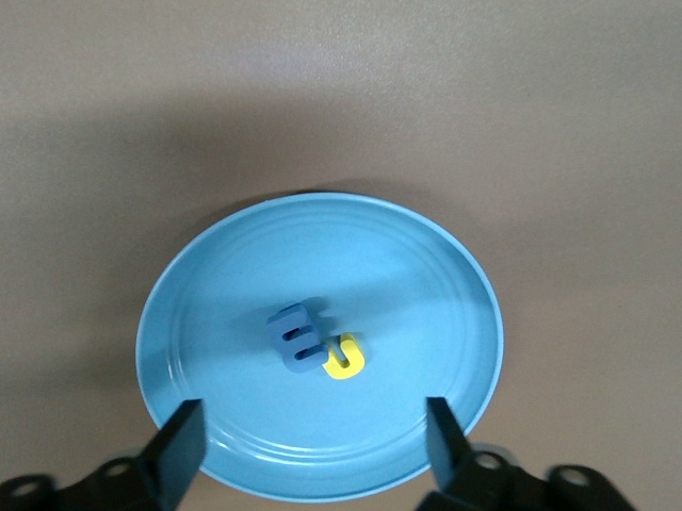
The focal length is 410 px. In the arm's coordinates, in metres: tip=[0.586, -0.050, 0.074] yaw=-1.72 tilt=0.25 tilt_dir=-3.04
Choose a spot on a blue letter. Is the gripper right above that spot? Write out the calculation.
Blue letter: at (296, 338)
Going straight down, the gripper lands at: (314, 323)
Error right in the picture ≈ -0.009 m
Error up in the picture ≈ -0.005 m
Picture right, in the arm's axes = (cos(yaw), sin(yaw)) = (cos(-1.72), sin(-1.72)) = (-0.149, -0.989)
Picture up, in the arm's axes = (-sin(yaw), cos(yaw)) = (0.989, -0.149)
Move = error right * picture right + error up * picture up = -0.009 * (-0.149, -0.989) + (-0.005) * (0.989, -0.149) = (-0.004, 0.010) m
Goal = tip + move = (0.586, -0.050) + (-0.004, 0.010) = (0.582, -0.040) m
Distance to move = sqrt((-0.004)^2 + 0.010^2) = 0.011 m
Lined up (within 0.02 m)? 0.011 < 0.02, so yes
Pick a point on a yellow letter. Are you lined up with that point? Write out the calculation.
Yellow letter: at (343, 358)
Going straight down, the gripper lands at: (314, 323)
Error right in the picture ≈ 0.016 m
Error up in the picture ≈ -0.028 m
Picture right, in the arm's axes = (cos(yaw), sin(yaw)) = (cos(-1.72), sin(-1.72)) = (-0.149, -0.989)
Picture up, in the arm's axes = (-sin(yaw), cos(yaw)) = (0.989, -0.149)
Move = error right * picture right + error up * picture up = 0.016 * (-0.149, -0.989) + (-0.028) * (0.989, -0.149) = (-0.030, -0.012) m
Goal = tip + move = (0.586, -0.050) + (-0.030, -0.012) = (0.556, -0.062) m
Distance to move = sqrt((-0.030)^2 + (-0.012)^2) = 0.032 m
Lined up (within 0.02 m)? 0.032 >= 0.02, so no
